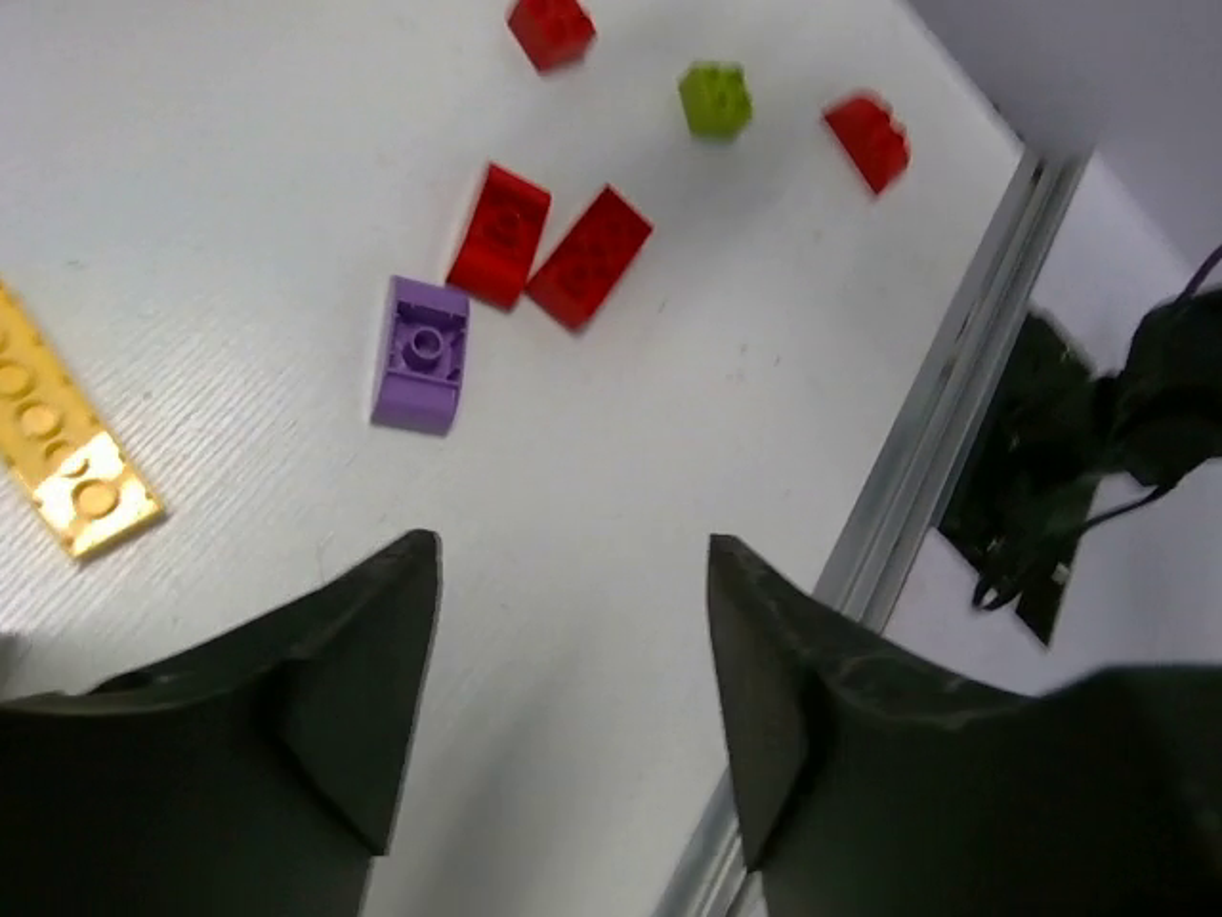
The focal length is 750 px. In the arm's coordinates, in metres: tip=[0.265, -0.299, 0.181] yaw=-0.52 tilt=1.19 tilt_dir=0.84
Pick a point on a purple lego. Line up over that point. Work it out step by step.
Purple lego: at (422, 354)
Where the gripper would land: (389, 604)
Error right in the picture: about 0.003 m
Error up in the picture: about 0.101 m
Picture right, in the arm's axes = (cos(yaw), sin(yaw)) = (cos(-0.52), sin(-0.52)) = (0.868, -0.497)
Picture up, in the arm's axes = (-sin(yaw), cos(yaw)) = (0.497, 0.868)
Move = error right * picture right + error up * picture up = 0.003 * (0.868, -0.497) + 0.101 * (0.497, 0.868) = (0.053, 0.086) m
Target = tip + move = (0.265, -0.299) + (0.053, 0.086) = (0.318, -0.213) m
Length of the move = sqrt(0.053^2 + 0.086^2) = 0.101 m
Lined up to begin with (within 0.02 m)? 0.101 >= 0.02, so no
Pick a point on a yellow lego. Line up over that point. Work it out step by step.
Yellow lego: at (86, 491)
Where the gripper would land: (389, 604)
Error right in the picture: about -0.106 m
Error up in the picture: about 0.033 m
Picture right, in the arm's axes = (cos(yaw), sin(yaw)) = (cos(-0.52), sin(-0.52)) = (0.868, -0.497)
Picture up, in the arm's axes = (-sin(yaw), cos(yaw)) = (0.497, 0.868)
Move = error right * picture right + error up * picture up = -0.106 * (0.868, -0.497) + 0.033 * (0.497, 0.868) = (-0.076, 0.081) m
Target = tip + move = (0.265, -0.299) + (-0.076, 0.081) = (0.189, -0.218) m
Length of the move = sqrt((-0.076)^2 + 0.081^2) = 0.111 m
Lined up to begin with (within 0.02 m)? 0.111 >= 0.02, so no
